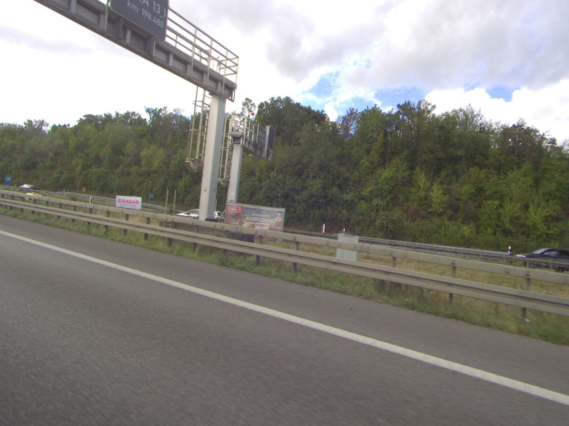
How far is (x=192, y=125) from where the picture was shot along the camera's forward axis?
46.2ft

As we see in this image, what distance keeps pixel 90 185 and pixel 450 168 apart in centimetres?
7468

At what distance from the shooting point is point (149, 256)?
10.3m

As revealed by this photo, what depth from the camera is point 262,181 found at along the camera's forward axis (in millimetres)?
63004

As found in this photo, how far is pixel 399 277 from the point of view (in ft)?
25.3

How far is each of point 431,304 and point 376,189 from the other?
51.1m

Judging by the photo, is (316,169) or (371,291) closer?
(371,291)

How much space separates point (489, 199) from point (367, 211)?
67.0ft

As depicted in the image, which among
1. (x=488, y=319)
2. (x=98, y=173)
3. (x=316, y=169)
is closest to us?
(x=488, y=319)

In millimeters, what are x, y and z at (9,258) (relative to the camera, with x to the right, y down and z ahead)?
(-5798, 928, 7576)

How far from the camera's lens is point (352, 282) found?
8.68 meters

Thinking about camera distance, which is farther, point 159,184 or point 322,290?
point 159,184

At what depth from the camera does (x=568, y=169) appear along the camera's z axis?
7335 cm

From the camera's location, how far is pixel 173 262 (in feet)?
31.7

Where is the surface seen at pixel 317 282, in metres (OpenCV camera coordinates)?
(0.84, 1.69, 8.75)

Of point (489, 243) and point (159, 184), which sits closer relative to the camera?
point (489, 243)

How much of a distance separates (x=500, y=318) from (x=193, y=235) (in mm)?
8632

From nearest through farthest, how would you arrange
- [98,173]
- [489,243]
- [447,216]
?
[489,243], [447,216], [98,173]

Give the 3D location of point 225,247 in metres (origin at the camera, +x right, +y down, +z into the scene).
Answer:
(-1.78, 0.99, 10.58)

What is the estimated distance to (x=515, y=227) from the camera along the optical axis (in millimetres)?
50344

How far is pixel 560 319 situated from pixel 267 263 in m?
7.48

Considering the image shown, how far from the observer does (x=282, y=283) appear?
28.1ft

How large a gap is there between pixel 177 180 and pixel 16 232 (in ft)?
195
